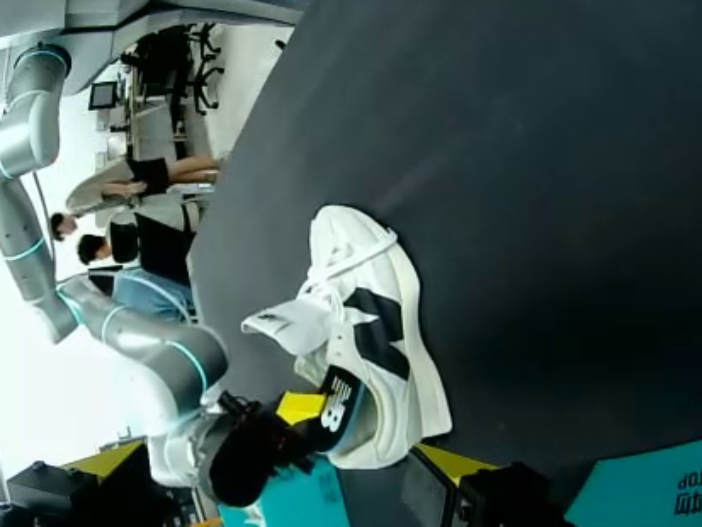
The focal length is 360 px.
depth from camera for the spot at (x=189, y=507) Approximately 213 centimeters.
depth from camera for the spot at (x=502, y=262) Approximately 29 centimeters.
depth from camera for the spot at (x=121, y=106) Approximately 351 centimeters.
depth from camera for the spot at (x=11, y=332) Approximately 209 centimeters.
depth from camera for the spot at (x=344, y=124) Approximately 44 centimeters.
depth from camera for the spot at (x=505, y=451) Approximately 28 centimeters.
